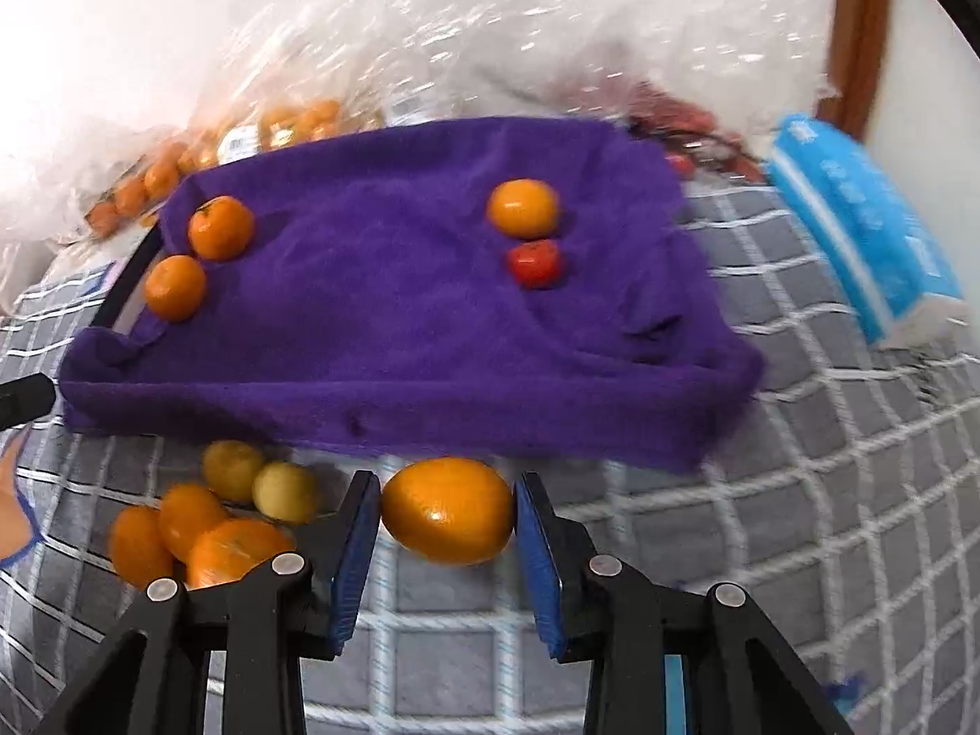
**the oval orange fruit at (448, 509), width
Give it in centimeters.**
3.5 centimeters

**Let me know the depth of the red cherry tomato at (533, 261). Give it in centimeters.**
18.4 centimeters

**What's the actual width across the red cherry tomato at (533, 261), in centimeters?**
2.4 centimeters

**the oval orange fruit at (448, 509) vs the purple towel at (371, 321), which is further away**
the purple towel

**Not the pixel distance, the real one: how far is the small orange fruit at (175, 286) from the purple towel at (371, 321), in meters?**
0.121 meters

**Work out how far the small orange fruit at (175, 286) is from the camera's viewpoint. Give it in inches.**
8.0 inches

